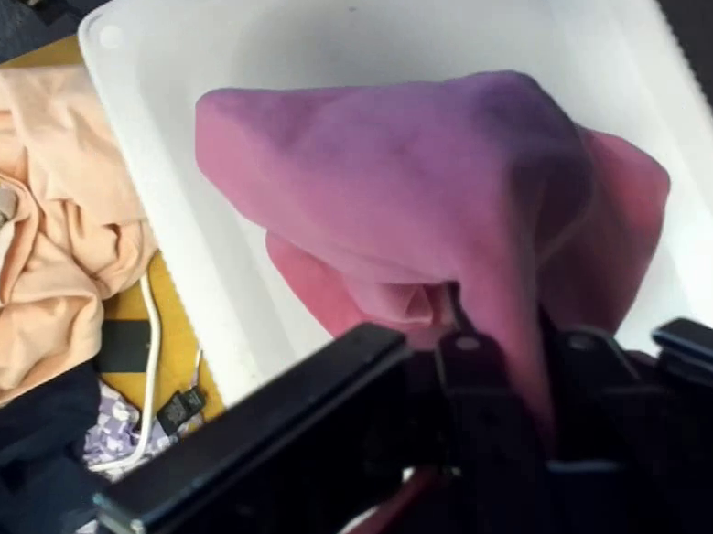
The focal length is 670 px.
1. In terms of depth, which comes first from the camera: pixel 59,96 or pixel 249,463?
Pixel 249,463
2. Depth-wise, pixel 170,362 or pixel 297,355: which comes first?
Pixel 297,355
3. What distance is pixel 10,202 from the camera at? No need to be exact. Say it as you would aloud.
Forty-eight centimetres
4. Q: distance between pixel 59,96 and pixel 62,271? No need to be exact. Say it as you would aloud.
Thirteen centimetres
